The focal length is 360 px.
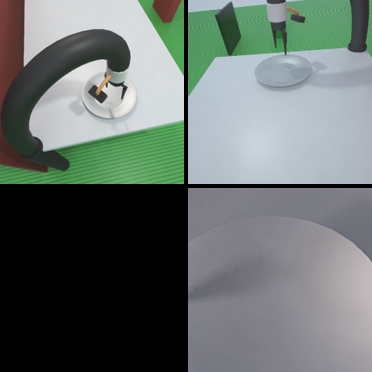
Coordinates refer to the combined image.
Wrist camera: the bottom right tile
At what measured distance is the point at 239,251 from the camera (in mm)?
192

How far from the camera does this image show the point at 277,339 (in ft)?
0.711

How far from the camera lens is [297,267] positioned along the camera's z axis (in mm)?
202

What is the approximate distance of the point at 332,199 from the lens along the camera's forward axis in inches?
7.36

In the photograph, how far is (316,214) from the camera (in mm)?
192

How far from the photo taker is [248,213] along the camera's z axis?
185 mm

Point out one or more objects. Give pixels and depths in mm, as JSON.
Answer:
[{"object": "plate", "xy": [269, 297], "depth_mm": 206}]
